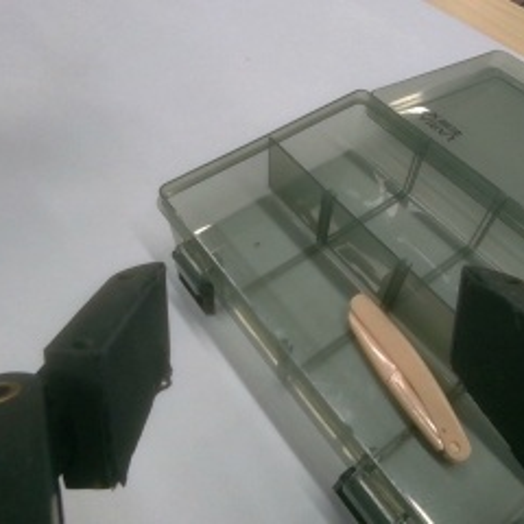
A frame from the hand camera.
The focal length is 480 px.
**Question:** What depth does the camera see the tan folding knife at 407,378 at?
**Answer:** 8 inches

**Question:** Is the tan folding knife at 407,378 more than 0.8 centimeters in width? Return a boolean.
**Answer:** True

